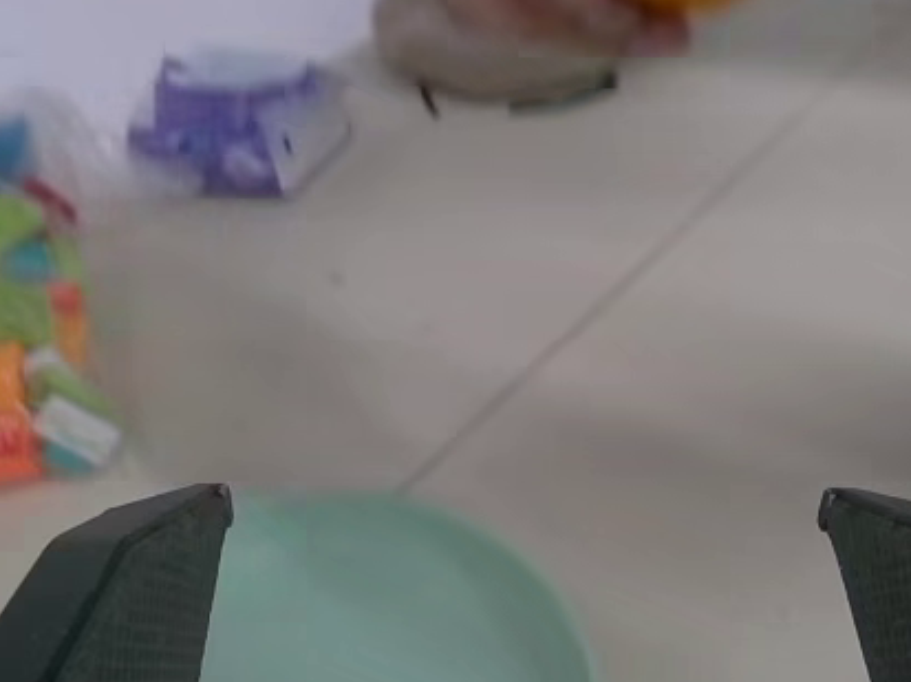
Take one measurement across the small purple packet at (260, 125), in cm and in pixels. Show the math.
Physical size: about 14.0 cm
Edge pixels: (136, 116), (349, 132)
Size in the image = sqrt((349 - 136)^2 + (132 - 116)^2) = 214 px
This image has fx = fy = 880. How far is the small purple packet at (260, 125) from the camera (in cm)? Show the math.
Depth = focal length * physical size / size in the image = 880 * 14.0 / 214 = 57.6 cm
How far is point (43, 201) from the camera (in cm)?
45.2
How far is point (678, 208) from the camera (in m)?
0.472
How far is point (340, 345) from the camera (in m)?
0.423
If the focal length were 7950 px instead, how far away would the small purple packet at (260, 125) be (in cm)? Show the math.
Depth = focal length * physical size / size in the image = 7950 * 14.0 / 214 = 520.1 cm
